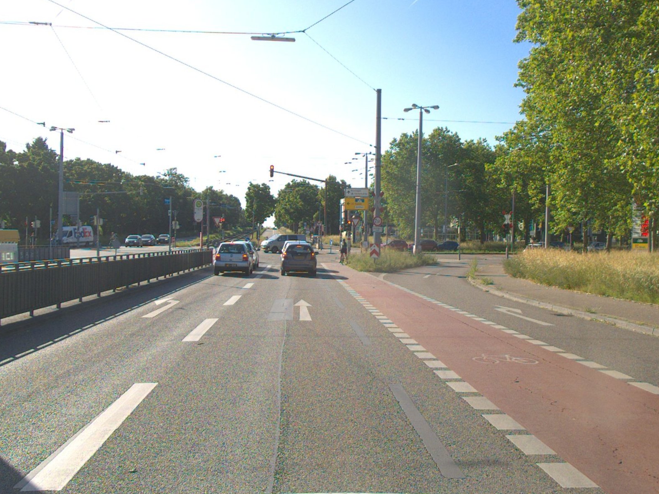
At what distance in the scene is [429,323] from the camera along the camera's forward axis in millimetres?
13523

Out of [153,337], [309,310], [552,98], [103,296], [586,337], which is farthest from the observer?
[552,98]

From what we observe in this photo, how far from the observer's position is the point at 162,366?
328 inches

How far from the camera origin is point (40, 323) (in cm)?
1168

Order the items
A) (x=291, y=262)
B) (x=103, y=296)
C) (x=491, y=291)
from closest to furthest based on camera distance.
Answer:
(x=103, y=296)
(x=491, y=291)
(x=291, y=262)

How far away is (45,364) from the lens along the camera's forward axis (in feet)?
27.4

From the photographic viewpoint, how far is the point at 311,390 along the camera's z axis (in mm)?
7160

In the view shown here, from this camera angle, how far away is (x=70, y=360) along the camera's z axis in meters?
8.74

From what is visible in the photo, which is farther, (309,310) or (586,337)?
(309,310)

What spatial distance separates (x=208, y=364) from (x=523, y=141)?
40.5 metres

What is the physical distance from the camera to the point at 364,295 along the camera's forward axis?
67.0 feet

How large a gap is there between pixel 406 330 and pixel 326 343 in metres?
2.36

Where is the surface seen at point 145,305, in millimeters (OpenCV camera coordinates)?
(-4448, 1340, 16104)

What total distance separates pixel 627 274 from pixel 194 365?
15641 mm

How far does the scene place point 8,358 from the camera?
882cm

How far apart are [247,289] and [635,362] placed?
1422 centimetres

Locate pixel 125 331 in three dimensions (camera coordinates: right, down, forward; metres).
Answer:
(-3.48, 1.38, 11.44)

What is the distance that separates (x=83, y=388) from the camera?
23.4ft

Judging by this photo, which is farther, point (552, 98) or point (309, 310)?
point (552, 98)

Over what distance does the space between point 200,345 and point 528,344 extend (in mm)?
5224

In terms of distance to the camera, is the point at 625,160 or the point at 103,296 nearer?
the point at 103,296

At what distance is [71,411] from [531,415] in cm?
425

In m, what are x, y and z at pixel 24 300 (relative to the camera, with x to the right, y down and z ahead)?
(-5.44, 0.91, 11.89)
